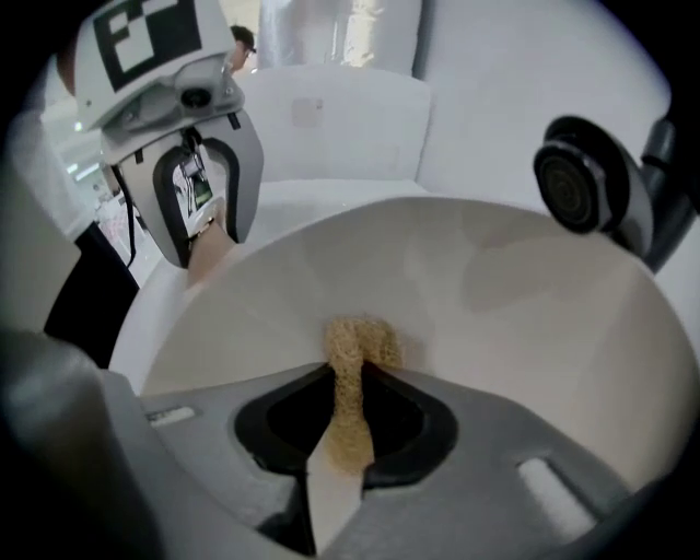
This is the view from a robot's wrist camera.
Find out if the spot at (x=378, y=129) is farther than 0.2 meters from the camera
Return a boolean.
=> True
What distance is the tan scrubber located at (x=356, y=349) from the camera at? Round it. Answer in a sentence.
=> The tan scrubber located at (x=356, y=349) sits about 0.10 meters away.
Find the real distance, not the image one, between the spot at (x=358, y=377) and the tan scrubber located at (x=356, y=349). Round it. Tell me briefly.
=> approx 0.02 meters
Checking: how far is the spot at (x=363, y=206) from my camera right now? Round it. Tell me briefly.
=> Looks like 0.07 meters.
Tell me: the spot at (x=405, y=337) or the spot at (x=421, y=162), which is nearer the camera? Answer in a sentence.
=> The spot at (x=405, y=337) is nearer.
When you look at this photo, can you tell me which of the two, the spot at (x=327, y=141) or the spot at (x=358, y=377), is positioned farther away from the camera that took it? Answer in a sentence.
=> The spot at (x=327, y=141) sits farther back.
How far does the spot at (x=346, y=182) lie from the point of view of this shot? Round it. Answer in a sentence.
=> The spot at (x=346, y=182) sits about 0.30 meters away.
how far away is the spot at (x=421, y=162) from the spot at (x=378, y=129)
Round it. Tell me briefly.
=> Looks like 0.13 meters.
